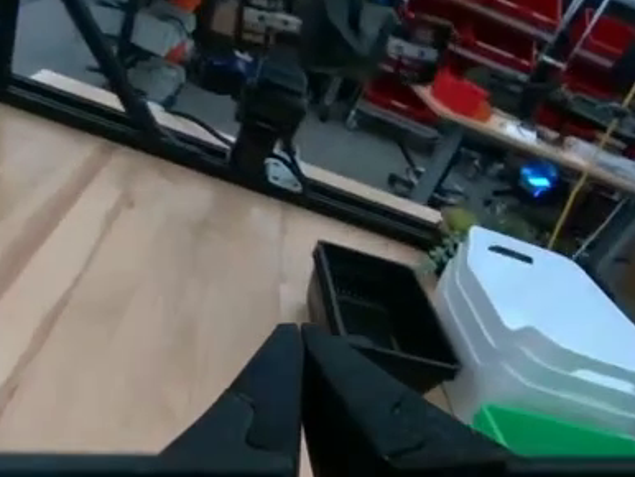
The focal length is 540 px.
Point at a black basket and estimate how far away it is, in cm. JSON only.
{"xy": [369, 301], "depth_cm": 56.0}
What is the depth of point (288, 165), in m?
0.737
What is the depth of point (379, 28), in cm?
41.1
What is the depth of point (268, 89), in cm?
66.9
